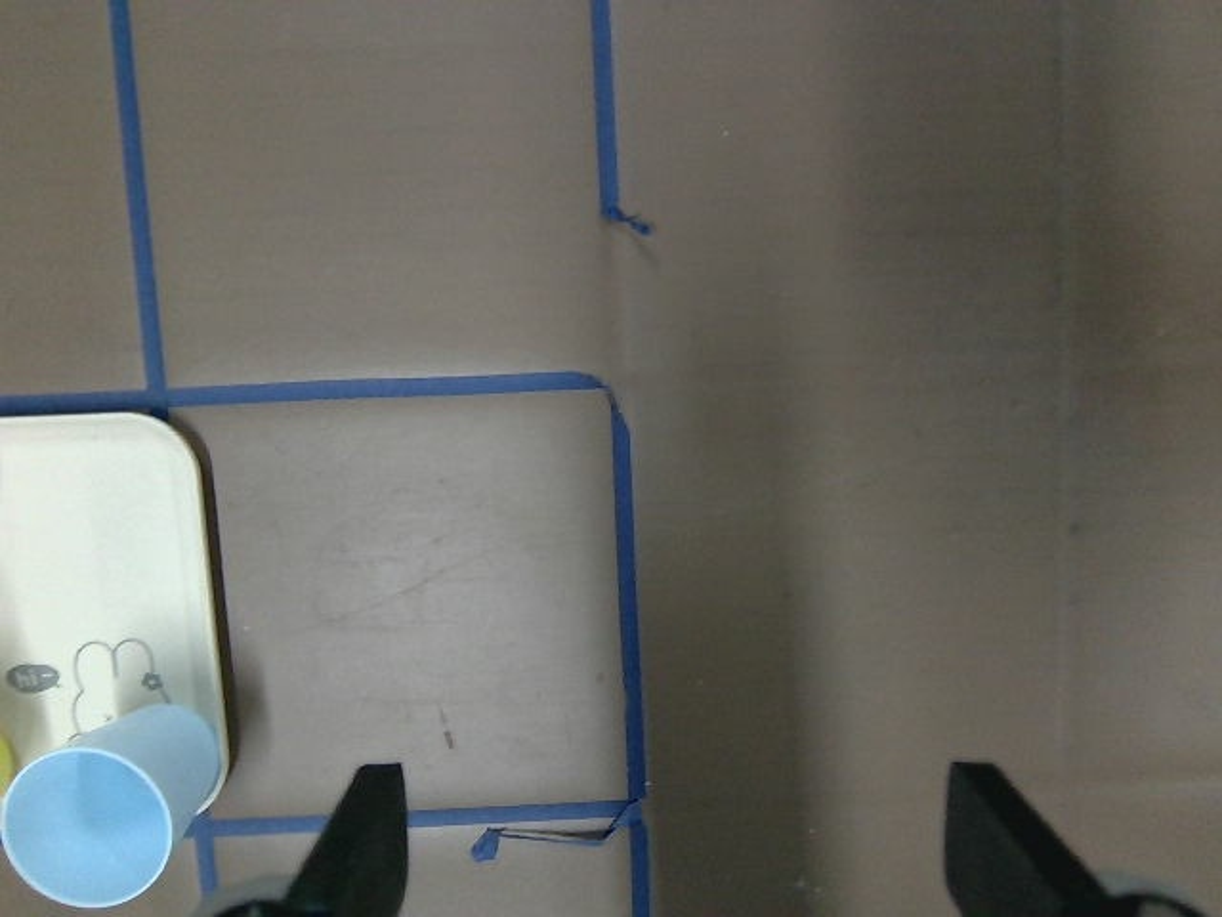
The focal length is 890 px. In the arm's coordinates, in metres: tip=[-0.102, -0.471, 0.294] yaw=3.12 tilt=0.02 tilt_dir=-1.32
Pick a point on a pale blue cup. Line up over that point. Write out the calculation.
Pale blue cup: pixel (100, 810)
Where the gripper would land: (647, 516)
Error right in the picture ≈ -0.259 m
Error up in the picture ≈ -0.125 m
Picture right, in the arm's axes = (cos(yaw), sin(yaw)) = (cos(3.12), sin(3.12)) = (-1.000, 0.022)
Picture up, in the arm's axes = (-sin(yaw), cos(yaw)) = (-0.022, -1.000)
Move = error right × picture right + error up × picture up = -0.259 × (-1.000, 0.022) + (-0.125) × (-0.022, -1.000) = (0.262, 0.119) m
Goal = tip + move = (-0.102, -0.471) + (0.262, 0.119) = (0.160, -0.352) m
Length of the move = √(0.262² + 0.119²) = 0.288 m
Lined up already (within 0.02 m)? 0.288 ≥ 0.02, so no
